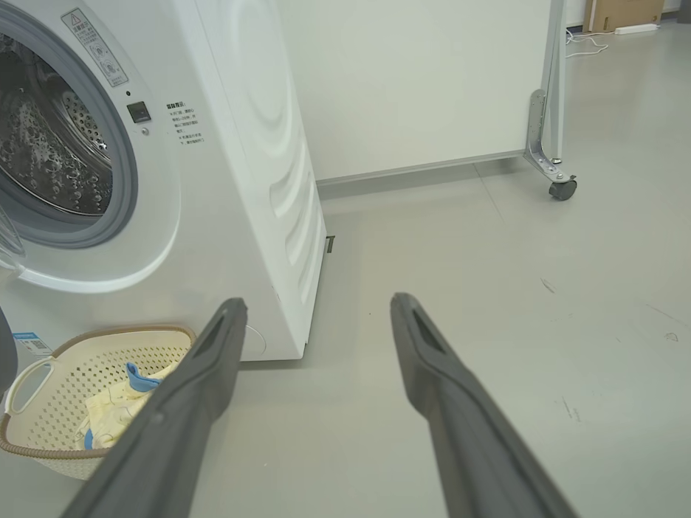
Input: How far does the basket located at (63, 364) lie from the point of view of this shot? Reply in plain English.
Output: Somewhere near 58.1 cm.
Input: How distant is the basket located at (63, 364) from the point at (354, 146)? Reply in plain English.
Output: Straight line: 83.8 cm.
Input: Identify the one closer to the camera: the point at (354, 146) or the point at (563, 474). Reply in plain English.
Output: The point at (563, 474) is nearer the lens.
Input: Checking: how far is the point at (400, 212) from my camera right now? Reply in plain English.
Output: Maybe 102.2 cm.
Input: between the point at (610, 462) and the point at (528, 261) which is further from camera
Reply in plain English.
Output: The point at (528, 261) sits farther back.
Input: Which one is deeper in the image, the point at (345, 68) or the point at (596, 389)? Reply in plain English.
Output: The point at (345, 68) lies farther out.
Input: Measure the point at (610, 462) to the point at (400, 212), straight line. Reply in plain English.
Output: Roughly 70.1 cm.
